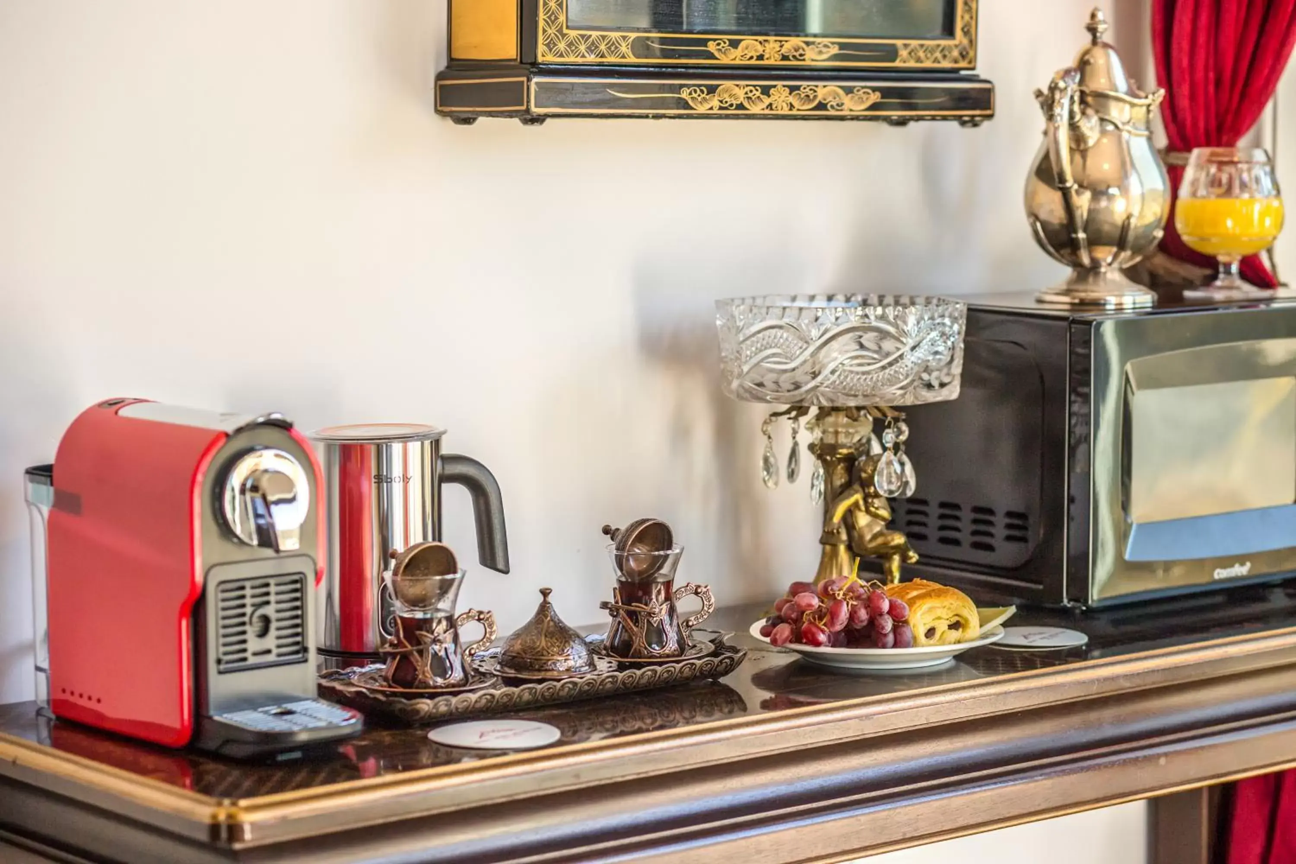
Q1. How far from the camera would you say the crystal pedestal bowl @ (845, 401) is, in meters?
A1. 2.343

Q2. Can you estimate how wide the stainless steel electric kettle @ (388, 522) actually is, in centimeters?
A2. 16.3

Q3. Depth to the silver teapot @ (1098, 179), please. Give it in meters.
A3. 2.456

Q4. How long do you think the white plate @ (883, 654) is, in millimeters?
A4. 203

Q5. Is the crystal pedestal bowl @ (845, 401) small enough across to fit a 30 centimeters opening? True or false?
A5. True.

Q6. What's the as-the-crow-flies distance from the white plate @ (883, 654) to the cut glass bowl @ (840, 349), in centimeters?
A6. 29.8

